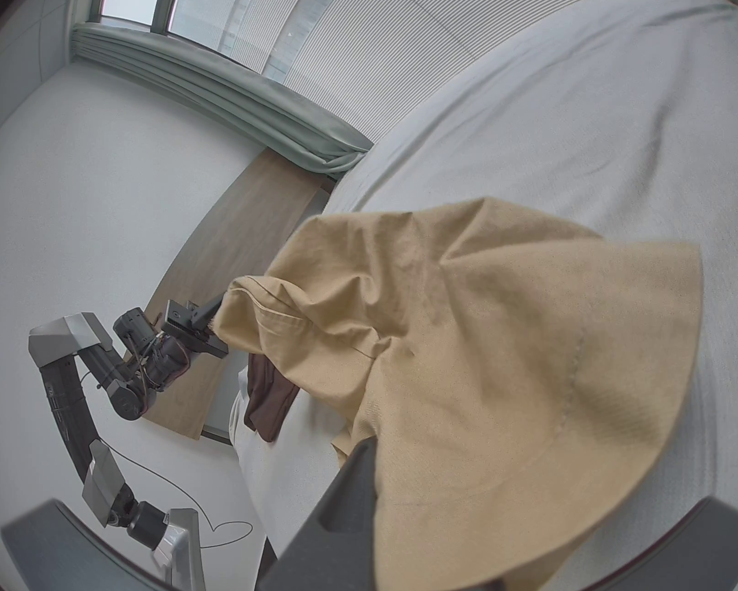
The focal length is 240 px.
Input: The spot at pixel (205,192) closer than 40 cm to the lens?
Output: no
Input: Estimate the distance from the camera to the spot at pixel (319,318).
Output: 21.2 cm
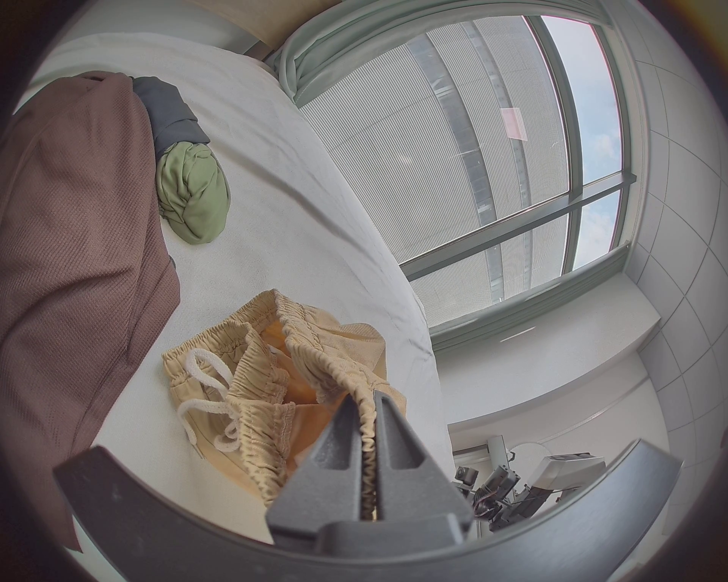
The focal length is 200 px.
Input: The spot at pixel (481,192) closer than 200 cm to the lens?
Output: yes
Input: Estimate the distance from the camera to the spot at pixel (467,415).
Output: 158.2 cm
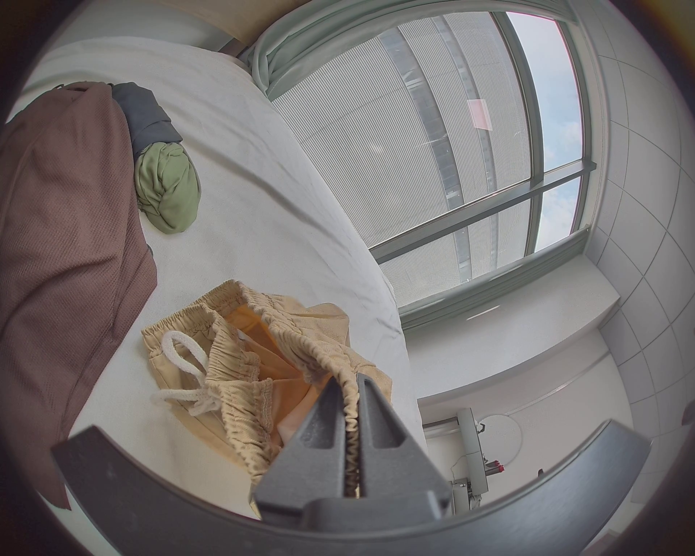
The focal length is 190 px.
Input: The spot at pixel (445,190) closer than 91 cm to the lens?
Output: no
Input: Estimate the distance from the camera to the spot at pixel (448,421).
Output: 174.6 cm
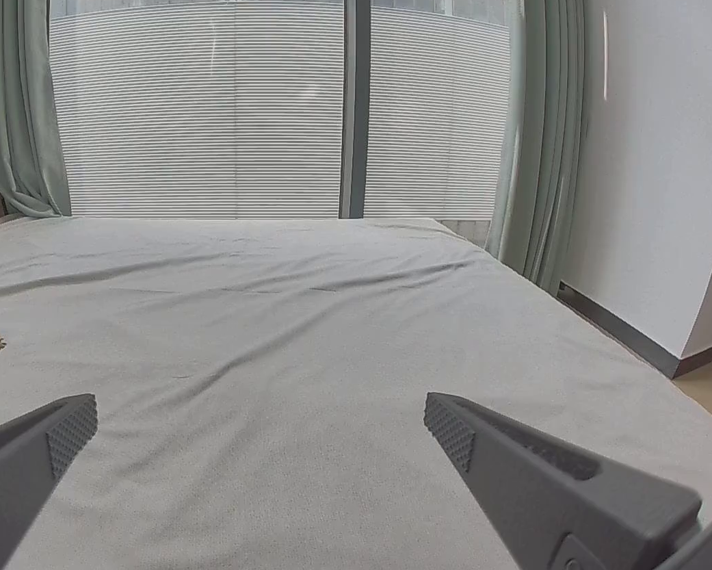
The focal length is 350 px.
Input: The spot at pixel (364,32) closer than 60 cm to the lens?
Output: no
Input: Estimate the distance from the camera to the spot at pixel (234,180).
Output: 145.0 cm
